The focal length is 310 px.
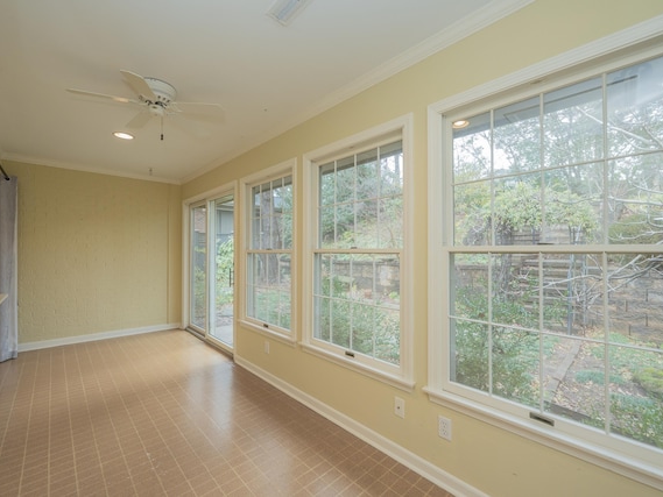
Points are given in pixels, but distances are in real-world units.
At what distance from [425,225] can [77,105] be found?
299cm

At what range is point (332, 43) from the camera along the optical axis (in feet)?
6.09

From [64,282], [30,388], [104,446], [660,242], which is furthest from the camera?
[64,282]

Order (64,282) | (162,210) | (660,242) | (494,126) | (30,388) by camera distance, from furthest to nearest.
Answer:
(162,210), (64,282), (30,388), (494,126), (660,242)

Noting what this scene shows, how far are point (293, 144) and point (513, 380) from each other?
8.01 feet

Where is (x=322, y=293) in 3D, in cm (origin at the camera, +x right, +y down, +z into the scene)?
(-9, 40, 268)

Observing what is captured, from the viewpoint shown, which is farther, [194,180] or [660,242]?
[194,180]

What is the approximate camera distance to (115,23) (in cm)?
161

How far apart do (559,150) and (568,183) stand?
0.53 feet

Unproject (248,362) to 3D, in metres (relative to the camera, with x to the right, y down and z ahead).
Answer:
(-0.95, 1.30, 3.45)

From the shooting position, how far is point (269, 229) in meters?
3.33

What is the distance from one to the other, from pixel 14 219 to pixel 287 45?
13.3 ft

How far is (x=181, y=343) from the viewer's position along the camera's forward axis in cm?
434

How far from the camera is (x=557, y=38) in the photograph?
1.47m

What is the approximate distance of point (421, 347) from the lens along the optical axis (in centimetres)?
191

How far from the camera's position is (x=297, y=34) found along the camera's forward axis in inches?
69.5

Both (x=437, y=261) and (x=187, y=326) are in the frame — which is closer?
(x=437, y=261)

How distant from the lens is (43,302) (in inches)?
159

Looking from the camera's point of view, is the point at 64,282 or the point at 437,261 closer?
the point at 437,261

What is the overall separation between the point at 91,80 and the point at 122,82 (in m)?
0.21

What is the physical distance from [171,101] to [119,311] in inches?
152

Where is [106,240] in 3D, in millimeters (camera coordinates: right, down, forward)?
(-3432, -123, 4503)

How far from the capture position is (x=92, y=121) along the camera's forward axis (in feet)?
9.28
